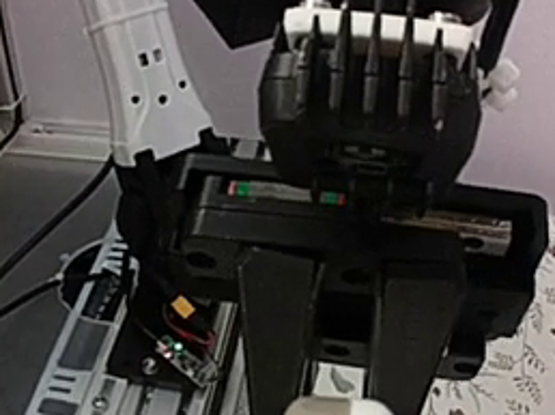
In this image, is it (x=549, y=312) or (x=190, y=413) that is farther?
(x=549, y=312)

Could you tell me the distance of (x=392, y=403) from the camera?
0.16 m

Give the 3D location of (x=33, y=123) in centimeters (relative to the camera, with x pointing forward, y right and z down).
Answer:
(77.2, -26.7, -9.4)

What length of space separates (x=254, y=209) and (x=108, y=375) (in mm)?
388

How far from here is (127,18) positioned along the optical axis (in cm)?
45.6

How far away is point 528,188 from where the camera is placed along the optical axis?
0.74 m

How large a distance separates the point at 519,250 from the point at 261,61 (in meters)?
0.56

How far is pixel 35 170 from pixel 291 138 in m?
0.65

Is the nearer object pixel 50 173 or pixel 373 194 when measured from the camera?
pixel 373 194

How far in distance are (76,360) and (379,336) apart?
421 mm

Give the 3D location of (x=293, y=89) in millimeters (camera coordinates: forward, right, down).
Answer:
(114, 3, -19)

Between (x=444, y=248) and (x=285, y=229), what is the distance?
0.128 feet

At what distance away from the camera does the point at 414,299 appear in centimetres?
17.1

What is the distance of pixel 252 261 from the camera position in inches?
6.91

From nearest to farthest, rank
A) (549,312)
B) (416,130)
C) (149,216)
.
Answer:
(416,130)
(149,216)
(549,312)

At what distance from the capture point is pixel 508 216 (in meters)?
0.18

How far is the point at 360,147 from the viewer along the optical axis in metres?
0.12

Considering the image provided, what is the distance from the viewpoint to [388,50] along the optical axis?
0.349 ft

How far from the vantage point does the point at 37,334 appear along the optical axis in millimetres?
560

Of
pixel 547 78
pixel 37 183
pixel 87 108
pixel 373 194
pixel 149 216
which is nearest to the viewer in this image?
pixel 373 194

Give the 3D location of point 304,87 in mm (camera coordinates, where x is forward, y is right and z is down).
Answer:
(111, 4, -18)

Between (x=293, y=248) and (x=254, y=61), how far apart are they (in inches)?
22.16

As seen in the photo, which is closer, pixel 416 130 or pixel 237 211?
pixel 416 130
